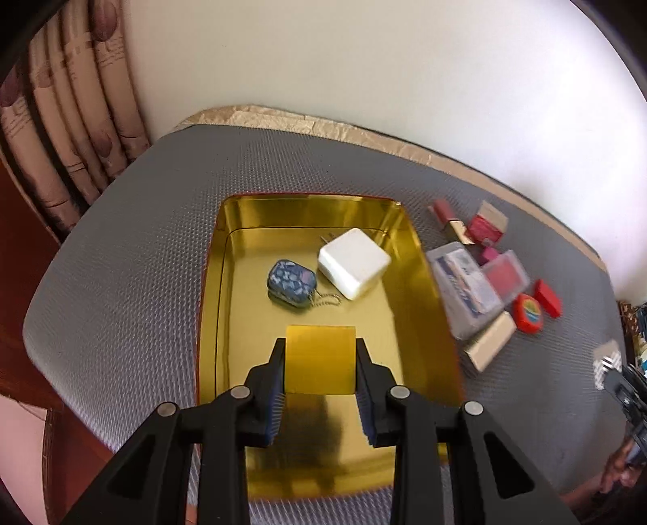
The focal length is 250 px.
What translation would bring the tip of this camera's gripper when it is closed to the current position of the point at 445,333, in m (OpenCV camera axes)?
(0.092, 0.007, 0.037)

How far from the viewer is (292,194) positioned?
223 millimetres

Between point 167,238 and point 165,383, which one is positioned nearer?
point 165,383

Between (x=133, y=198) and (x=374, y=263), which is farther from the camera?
(x=133, y=198)

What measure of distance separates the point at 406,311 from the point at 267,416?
177 millimetres

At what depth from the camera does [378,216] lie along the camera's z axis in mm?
249

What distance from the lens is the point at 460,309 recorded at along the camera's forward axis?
19.8 centimetres

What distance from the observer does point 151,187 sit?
11.07 inches

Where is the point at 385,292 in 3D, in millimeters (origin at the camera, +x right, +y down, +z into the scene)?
(60, 15, 231)

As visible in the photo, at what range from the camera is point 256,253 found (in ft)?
0.779

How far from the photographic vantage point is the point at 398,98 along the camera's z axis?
0.339 metres

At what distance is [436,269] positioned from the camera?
0.214 meters

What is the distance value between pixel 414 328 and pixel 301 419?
0.403 ft

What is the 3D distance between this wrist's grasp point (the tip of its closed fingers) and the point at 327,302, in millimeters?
91

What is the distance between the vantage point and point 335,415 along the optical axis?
17.4 centimetres

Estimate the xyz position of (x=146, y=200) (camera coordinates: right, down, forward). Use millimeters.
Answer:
(-237, -103, 267)

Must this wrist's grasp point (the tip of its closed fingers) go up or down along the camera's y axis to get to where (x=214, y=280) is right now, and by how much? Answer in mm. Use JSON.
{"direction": "up", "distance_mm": 32}

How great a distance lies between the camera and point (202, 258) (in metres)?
0.232

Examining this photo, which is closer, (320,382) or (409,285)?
(320,382)

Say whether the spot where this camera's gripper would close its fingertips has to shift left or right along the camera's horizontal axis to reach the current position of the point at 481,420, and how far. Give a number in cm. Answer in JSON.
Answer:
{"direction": "right", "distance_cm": 5.2}

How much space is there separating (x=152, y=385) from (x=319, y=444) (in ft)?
0.480

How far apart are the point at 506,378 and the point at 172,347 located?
0.331 meters

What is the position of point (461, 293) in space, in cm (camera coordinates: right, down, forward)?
(12.8, 1.5, 20.4)

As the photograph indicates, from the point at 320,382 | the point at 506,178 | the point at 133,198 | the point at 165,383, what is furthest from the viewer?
the point at 506,178

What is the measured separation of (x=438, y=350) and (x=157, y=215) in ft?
1.093

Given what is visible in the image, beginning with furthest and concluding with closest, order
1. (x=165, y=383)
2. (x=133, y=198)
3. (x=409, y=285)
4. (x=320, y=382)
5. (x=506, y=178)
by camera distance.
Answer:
(x=506, y=178), (x=133, y=198), (x=409, y=285), (x=165, y=383), (x=320, y=382)
